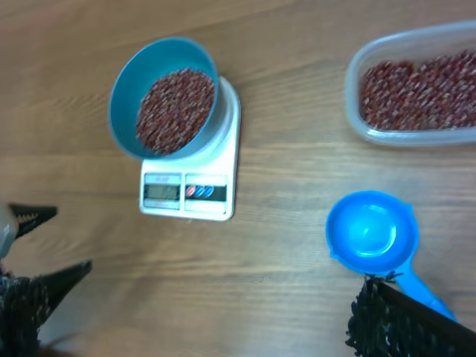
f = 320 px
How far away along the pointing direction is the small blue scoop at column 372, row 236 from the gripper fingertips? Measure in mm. About 225 mm, forward only.
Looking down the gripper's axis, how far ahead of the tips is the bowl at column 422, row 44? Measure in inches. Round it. Roughly 11 in.
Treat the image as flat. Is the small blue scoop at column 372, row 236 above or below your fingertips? In the image, the small blue scoop at column 372, row 236 is above the fingertips.
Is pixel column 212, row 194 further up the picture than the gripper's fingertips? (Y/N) Y.
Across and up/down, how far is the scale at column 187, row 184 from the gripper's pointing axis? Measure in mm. Go 25 mm left and 135 mm down.
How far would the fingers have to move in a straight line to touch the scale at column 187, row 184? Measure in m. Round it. Something like 0.38 m.
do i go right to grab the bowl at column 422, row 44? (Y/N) Y
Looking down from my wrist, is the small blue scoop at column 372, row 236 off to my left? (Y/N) N
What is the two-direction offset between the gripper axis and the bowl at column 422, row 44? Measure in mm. It's 228 mm right and 59 mm up.
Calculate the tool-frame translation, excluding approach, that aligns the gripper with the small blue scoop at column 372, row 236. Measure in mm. It's 185 mm right and 136 mm down.
